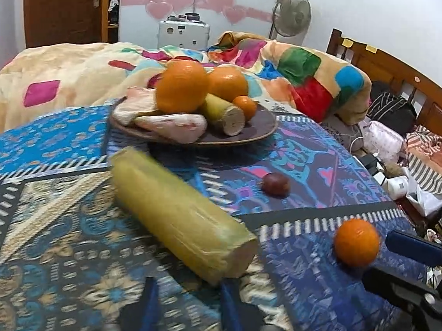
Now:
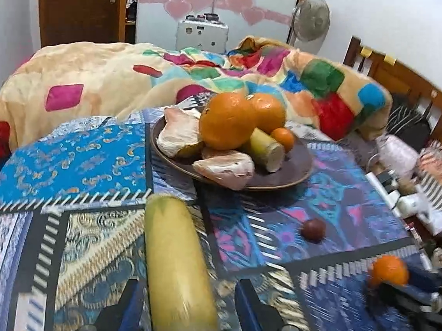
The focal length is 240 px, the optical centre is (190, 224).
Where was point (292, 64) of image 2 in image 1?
[269, 54]
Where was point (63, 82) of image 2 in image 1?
[41, 79]
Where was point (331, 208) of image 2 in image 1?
[299, 169]
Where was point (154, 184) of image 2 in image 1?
[109, 151]
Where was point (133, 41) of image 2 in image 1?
[114, 42]
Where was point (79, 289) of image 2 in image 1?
[22, 245]
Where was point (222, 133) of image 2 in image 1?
[174, 97]
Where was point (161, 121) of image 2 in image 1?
[122, 99]
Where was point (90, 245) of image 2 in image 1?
[39, 206]
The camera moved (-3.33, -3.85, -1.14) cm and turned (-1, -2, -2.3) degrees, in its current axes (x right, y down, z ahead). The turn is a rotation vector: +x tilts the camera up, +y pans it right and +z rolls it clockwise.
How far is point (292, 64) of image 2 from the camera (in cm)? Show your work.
Match in image 1: (269, 54)
Lens distortion: too large to triangulate
Estimated depth ≈ 64.6 cm
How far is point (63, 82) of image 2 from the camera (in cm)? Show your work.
Match in image 1: (41, 79)
Lens distortion: too large to triangulate
Estimated depth ≈ 45.1 cm
